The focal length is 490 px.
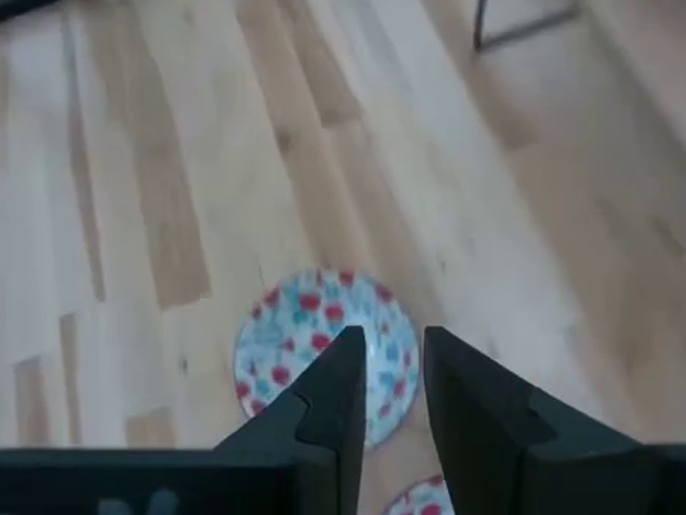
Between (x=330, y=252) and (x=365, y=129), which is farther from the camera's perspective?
(x=365, y=129)

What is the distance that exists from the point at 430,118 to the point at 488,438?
39.3 cm

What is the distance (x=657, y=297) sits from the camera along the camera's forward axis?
348 mm

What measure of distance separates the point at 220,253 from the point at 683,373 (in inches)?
13.95

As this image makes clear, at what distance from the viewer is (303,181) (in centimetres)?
42.5

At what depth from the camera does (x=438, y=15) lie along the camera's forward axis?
46.6 cm

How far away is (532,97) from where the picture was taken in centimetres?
42.0

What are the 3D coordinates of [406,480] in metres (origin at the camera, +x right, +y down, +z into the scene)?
(0.043, 0.152, 0.331)

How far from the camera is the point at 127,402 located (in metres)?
0.38

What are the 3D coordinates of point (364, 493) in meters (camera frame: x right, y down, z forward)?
(0.014, 0.160, 0.332)

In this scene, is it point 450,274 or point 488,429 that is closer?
point 488,429

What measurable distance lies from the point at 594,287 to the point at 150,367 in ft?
1.13

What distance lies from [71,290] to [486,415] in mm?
434

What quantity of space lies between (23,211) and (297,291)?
0.30 metres

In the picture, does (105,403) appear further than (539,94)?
No

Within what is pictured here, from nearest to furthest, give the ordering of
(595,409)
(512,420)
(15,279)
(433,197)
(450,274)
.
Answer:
(512,420) → (595,409) → (450,274) → (433,197) → (15,279)

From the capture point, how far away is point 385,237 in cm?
39.6

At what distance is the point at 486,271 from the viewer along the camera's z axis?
1.226 feet

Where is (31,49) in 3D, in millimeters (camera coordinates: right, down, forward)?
(-340, -227, 533)

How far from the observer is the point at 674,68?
0.24 meters

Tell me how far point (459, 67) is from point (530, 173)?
12.2 centimetres

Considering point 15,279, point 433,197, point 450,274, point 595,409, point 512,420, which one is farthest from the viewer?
point 15,279

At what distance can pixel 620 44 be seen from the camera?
0.26 metres
